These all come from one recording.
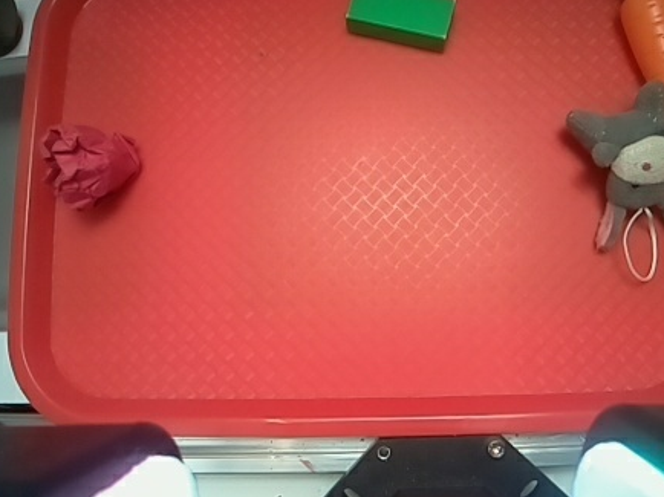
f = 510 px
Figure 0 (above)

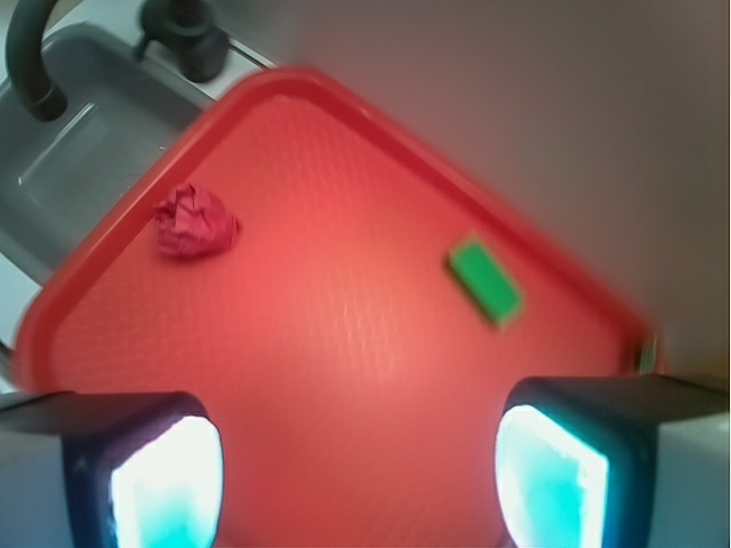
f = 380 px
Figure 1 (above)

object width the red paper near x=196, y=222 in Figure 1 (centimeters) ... 4.6
